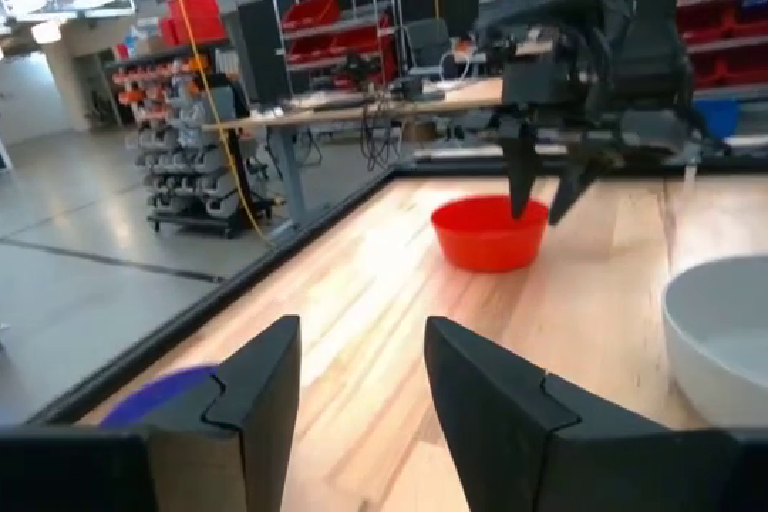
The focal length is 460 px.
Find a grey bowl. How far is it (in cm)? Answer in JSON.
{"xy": [720, 296], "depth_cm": 31.1}
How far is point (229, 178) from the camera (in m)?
3.073
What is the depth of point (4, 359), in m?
2.148
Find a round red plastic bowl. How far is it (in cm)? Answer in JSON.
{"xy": [488, 242], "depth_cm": 45.1}
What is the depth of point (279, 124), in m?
2.472
